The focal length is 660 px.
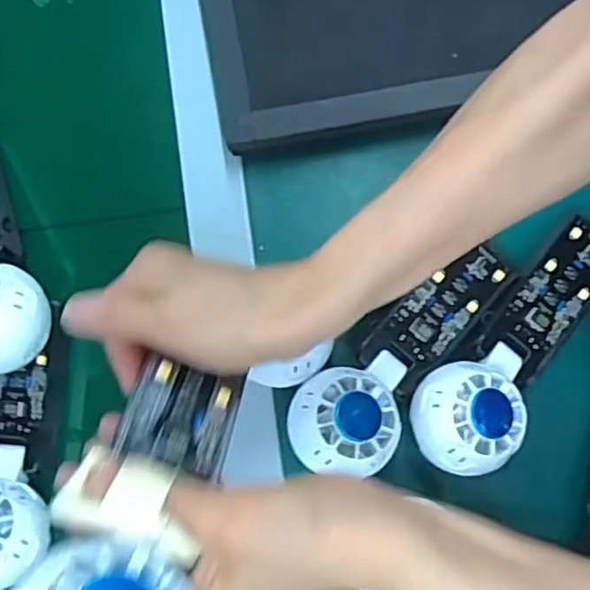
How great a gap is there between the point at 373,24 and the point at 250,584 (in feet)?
1.175

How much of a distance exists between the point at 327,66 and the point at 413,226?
197mm

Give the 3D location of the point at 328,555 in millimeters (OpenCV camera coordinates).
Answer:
(12, 94, 233)

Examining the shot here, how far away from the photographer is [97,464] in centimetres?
23.0

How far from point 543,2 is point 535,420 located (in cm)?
27.2

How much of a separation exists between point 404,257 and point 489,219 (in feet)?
0.136

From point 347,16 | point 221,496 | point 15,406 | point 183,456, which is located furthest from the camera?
point 347,16

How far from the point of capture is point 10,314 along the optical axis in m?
0.365

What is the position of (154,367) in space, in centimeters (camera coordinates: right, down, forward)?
(-5.9, 3.1, 28.2)

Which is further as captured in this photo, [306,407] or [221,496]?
[306,407]

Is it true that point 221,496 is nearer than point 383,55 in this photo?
Yes

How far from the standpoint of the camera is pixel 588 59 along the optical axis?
259mm

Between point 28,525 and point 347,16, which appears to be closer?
point 28,525

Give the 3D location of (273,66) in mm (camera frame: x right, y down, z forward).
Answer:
(-13, -145, 433)

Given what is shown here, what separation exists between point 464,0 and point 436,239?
0.241m

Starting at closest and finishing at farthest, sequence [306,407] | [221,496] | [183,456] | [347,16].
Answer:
[221,496] → [183,456] → [306,407] → [347,16]

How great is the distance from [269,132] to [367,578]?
276 mm

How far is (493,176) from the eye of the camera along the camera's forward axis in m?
0.274

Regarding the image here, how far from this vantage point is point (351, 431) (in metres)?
0.353

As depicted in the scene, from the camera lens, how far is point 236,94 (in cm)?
43.0

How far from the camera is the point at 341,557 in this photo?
0.235 meters

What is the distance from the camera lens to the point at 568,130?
0.271 meters

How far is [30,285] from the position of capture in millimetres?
383
